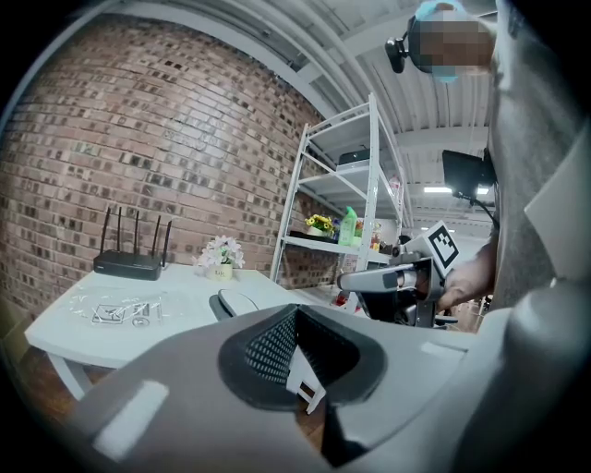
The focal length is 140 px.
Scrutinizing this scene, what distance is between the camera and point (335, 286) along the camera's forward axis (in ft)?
4.76

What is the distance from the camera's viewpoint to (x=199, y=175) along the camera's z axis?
622 millimetres

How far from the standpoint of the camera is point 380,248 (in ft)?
3.51

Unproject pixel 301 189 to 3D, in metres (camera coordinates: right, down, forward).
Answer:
(0.053, -0.352, 1.070)

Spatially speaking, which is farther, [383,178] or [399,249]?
[383,178]

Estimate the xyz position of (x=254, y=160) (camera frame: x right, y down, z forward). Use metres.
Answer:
(-0.262, -0.482, 0.823)

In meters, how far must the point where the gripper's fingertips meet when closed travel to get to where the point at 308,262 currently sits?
1.18

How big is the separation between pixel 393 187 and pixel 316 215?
78.0 cm

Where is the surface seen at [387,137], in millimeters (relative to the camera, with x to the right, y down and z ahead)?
(644, -676, 743)

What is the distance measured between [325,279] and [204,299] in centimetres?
128.7

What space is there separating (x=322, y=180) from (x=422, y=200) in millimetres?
3993

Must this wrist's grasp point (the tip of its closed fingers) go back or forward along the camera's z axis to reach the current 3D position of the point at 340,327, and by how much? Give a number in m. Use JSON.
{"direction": "back", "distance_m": 0.040}

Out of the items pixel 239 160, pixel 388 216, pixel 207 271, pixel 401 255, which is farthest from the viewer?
pixel 388 216

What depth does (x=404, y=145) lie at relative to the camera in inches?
59.49

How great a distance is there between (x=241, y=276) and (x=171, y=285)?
0.36m

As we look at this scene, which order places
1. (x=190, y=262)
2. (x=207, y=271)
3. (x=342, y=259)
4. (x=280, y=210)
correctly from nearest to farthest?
(x=207, y=271) → (x=190, y=262) → (x=280, y=210) → (x=342, y=259)

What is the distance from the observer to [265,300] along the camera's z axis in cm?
50.2

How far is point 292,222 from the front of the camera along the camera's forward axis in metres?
1.08

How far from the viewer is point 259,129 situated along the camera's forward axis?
80.7cm

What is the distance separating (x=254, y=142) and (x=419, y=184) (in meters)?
3.59

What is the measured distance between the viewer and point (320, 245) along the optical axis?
0.71 m

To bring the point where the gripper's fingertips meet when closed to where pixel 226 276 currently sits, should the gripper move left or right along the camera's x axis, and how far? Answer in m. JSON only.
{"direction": "left", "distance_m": 0.321}

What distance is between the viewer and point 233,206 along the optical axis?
2.532 feet

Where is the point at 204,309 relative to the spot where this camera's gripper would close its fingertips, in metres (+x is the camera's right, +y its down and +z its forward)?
(-0.271, 0.165, 0.224)

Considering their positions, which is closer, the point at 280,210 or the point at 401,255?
the point at 401,255

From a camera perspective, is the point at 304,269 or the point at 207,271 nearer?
the point at 207,271

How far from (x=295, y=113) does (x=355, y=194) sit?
888 mm
